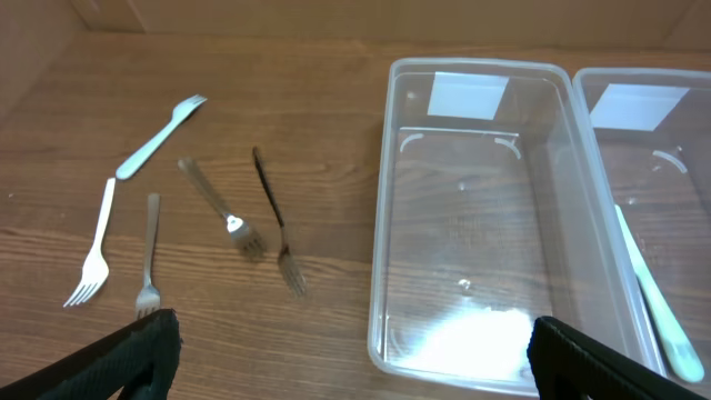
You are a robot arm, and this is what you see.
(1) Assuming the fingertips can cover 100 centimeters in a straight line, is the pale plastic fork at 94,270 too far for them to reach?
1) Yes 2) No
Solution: 2)
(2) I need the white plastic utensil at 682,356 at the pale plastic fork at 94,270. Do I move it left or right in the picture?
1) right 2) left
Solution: 2)
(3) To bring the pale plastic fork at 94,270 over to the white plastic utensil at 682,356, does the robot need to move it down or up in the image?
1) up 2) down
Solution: 2)
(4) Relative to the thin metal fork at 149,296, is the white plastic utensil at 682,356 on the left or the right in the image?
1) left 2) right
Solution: 2)
